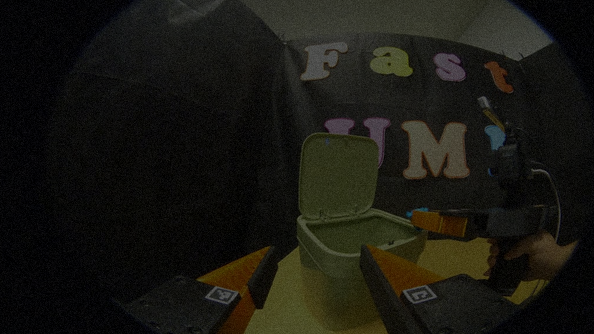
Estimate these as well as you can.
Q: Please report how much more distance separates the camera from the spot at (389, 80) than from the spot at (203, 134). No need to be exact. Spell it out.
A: One hundred seventy-five millimetres.
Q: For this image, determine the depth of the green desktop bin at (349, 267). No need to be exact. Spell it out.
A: Two hundred two millimetres.
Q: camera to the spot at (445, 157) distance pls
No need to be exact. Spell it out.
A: Six hundred five millimetres.
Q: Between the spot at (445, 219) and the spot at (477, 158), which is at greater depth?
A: The spot at (477, 158).
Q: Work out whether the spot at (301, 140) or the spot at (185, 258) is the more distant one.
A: The spot at (301, 140).
